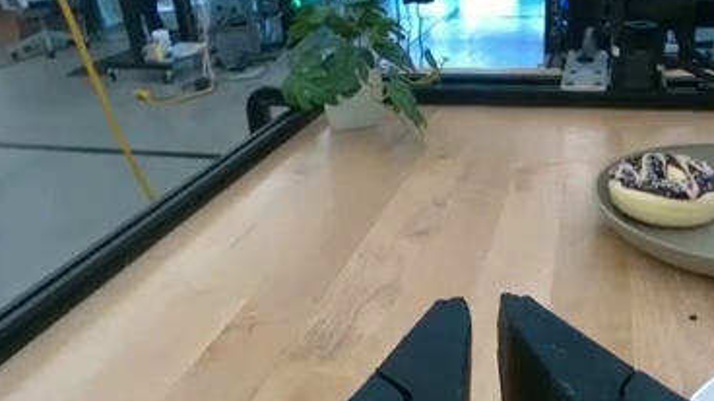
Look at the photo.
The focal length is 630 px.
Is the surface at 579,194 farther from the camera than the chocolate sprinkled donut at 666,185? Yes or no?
Yes
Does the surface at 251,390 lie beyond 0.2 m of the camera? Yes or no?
Yes
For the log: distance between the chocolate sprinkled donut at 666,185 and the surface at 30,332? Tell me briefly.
~0.419 m
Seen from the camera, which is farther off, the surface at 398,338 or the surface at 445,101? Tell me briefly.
The surface at 445,101 is further away.
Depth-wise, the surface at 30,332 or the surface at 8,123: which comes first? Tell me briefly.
That would be the surface at 30,332.
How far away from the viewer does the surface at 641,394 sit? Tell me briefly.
It's 0.066 m away.
